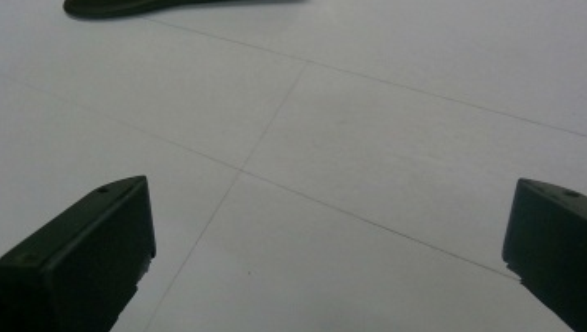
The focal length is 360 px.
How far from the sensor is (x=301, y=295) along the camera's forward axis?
0.569 ft

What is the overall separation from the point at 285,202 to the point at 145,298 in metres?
0.087

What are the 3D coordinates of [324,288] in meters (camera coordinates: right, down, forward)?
(0.015, 0.060, 0.174)

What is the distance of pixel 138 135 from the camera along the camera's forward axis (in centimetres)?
23.3

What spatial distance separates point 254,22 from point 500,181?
0.663 ft

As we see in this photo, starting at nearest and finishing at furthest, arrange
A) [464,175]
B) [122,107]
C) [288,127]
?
[464,175] < [288,127] < [122,107]

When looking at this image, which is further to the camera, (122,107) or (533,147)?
(122,107)

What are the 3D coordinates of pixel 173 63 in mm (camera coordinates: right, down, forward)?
(-88, -75, 262)

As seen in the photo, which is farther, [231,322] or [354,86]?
[354,86]

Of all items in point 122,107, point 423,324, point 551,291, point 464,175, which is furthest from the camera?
point 122,107

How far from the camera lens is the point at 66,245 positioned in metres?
0.060

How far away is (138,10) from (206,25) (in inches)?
2.47

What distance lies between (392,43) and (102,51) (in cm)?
21.9

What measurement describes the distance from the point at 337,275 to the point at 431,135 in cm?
9.8

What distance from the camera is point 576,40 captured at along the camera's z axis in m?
0.230

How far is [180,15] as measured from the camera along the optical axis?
0.289 m

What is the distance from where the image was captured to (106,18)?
0.298 metres

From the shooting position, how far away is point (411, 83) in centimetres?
22.9

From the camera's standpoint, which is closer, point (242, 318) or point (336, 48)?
point (242, 318)

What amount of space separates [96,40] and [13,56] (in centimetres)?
6.9

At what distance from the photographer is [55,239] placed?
6.2 centimetres

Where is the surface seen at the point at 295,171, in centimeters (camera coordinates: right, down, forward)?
(0.1, 0.3, 20.7)

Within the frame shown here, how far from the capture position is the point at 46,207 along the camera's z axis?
0.214m
